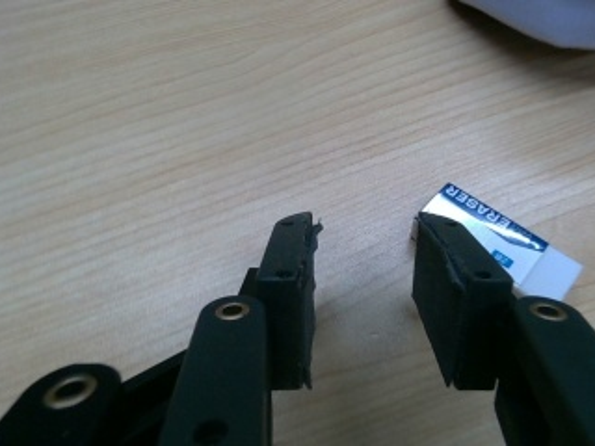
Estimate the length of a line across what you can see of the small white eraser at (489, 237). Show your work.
Actual size: about 4.2 cm
Opposite edges: (432, 198), (567, 291)
Size in the image = sqrt((567 - 432)^2 + (291 - 198)^2) = 164 px
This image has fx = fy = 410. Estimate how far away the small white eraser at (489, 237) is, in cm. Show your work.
Depth = focal length * actual size / size in the image = 410 * 4.2 / 164 = 10.5 cm
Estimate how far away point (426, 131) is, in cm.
14.6
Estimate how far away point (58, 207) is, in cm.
14.1
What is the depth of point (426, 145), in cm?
14.3
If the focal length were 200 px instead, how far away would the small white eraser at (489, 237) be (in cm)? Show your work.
Depth = focal length * actual size / size in the image = 200 * 4.2 / 164 = 5.1 cm
